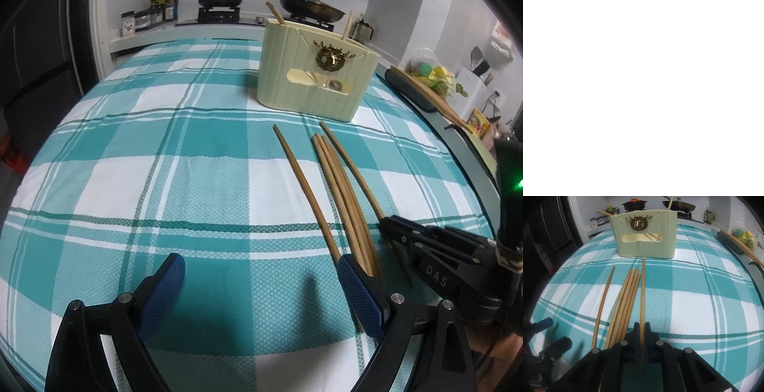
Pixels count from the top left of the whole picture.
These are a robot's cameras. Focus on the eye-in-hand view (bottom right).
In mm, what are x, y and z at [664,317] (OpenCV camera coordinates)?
(32, 25, 128)

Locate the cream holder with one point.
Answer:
(646, 236)

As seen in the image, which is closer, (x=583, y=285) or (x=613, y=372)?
(x=613, y=372)

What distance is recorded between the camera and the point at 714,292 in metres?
0.139

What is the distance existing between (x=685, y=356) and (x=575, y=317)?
0.607ft

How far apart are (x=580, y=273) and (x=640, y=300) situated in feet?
0.700

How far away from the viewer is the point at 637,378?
84 millimetres

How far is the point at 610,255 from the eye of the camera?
25.3 centimetres

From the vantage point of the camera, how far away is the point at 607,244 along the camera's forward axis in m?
0.325

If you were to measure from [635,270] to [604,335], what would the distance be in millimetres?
136

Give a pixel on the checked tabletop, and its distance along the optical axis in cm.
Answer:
[703, 301], 13.3 cm

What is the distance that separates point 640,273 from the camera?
0.607 feet

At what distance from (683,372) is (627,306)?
0.116 m

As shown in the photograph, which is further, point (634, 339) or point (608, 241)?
point (608, 241)

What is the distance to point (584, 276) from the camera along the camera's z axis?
0.693ft

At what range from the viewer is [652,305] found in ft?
0.465

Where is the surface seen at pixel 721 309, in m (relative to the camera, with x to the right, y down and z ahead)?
(0.140, 0.017, 0.118)

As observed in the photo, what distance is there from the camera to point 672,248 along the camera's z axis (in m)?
0.186

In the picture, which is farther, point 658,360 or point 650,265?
point 650,265
